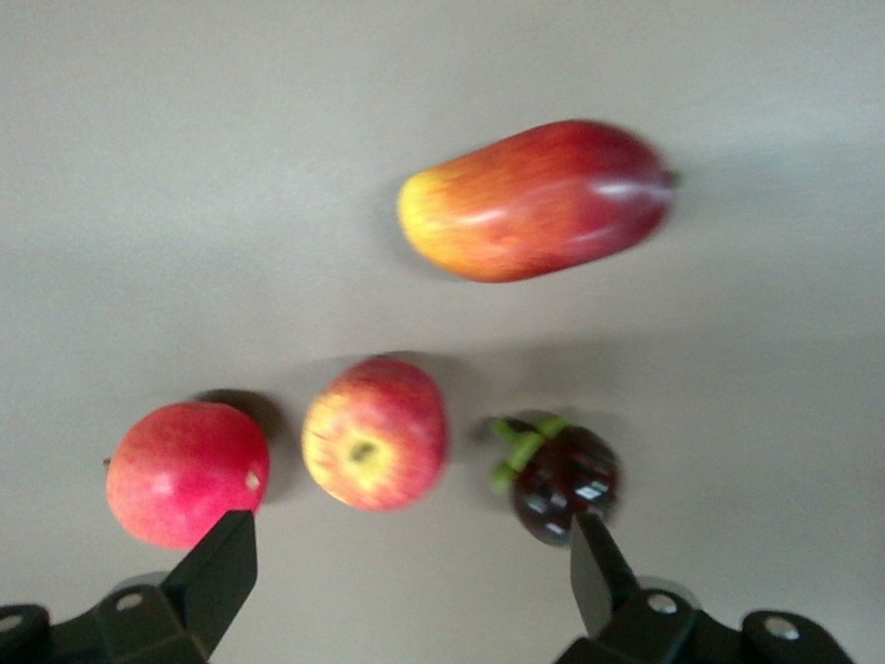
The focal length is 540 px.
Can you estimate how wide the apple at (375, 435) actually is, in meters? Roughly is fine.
Roughly 0.07 meters.
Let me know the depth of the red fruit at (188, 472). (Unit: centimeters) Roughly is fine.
26 centimeters, roughly.
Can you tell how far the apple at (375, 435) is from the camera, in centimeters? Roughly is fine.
The camera is 24 centimeters from the apple at (375, 435).
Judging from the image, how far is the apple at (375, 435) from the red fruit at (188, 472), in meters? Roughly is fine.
Approximately 0.09 meters.
